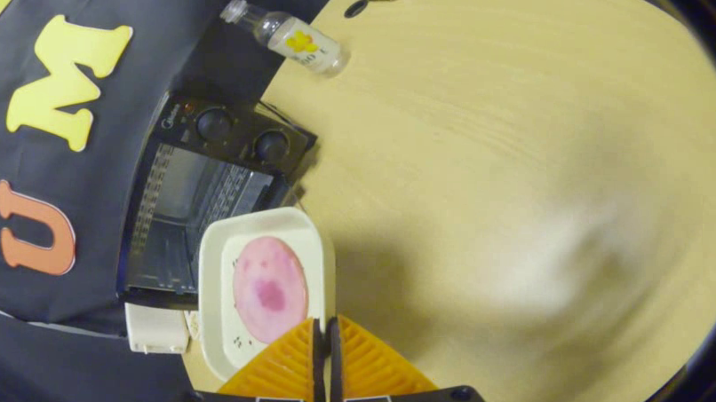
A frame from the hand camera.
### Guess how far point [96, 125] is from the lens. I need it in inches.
17

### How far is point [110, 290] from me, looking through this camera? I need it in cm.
64

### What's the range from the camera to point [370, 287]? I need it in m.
0.26

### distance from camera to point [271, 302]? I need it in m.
0.17

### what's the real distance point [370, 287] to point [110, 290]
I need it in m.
0.95

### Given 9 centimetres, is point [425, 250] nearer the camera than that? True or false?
False

